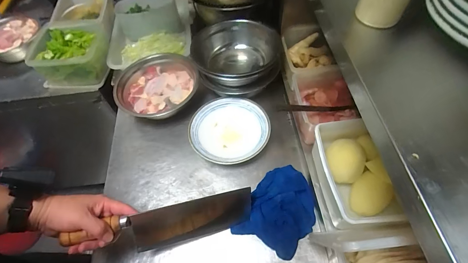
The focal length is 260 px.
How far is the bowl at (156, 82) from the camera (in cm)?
73.6
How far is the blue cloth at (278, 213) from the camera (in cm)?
54.5
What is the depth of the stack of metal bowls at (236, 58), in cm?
71.9
